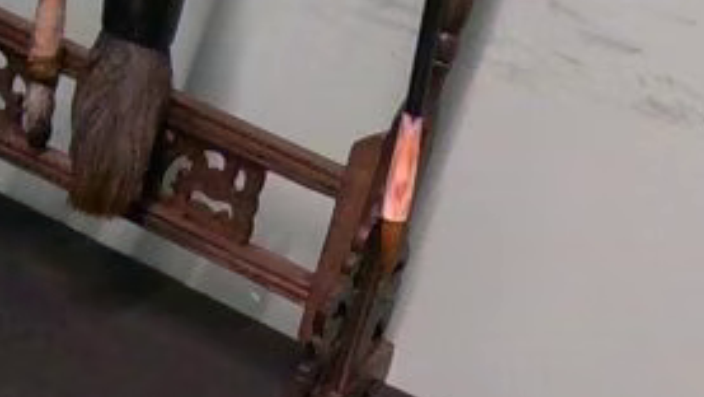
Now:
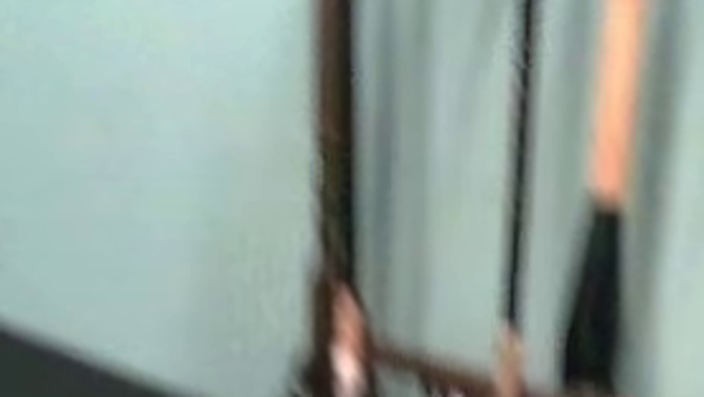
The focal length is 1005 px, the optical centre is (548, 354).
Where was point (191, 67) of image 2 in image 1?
out of view
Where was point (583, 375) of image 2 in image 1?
[129, 27]
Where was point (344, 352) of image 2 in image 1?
out of view
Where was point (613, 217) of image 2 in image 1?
out of view
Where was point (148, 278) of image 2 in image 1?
out of view
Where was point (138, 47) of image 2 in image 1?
out of view
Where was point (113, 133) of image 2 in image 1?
out of view
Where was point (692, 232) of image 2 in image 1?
out of view
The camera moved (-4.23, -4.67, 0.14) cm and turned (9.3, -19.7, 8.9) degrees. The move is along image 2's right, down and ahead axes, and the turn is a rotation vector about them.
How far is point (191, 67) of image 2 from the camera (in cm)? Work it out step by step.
Same point in image 1: out of view, so can't triangulate
Depth ≈ 57.4 cm
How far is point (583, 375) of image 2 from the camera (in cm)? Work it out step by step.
Same point in image 1: (129, 27)
Lens distortion: small
Corrected for the turn = (129, 27) rotated by (-9.3, 19.7, -8.9) degrees = (475, 254)
Disparity in y = 254 − 375 = -121 px
Pixels from centre = 254 − 354 = -100 px
Depth = (focal length × move down − pixels from centre × move ahead) / disparity = (1005 × (-4.67) − (-100) × 0.14) / (-121) = (-4693.35 − (-14)) / (-121) = -4679.35 / (-121) = 38.7 cm
